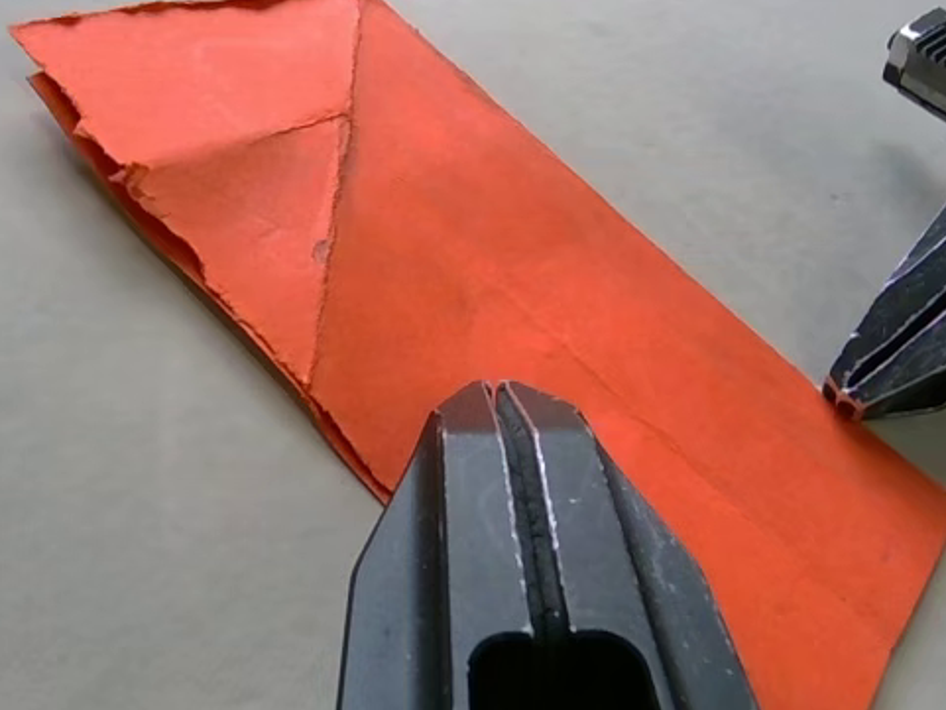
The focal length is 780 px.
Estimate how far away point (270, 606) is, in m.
0.088
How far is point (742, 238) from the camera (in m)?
0.144
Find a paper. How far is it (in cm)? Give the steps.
Position in the image: (406, 250)
Opposite edges: (114, 12), (877, 681)
Span in the image = sqrt((877 - 114)^2 + (681 - 12)^2) = 1015 px
True span: about 15.2 cm
Distance = focal length * true span / span in the image = 780 * 15.2 / 1015 = 11.7 cm
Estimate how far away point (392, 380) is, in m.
0.101
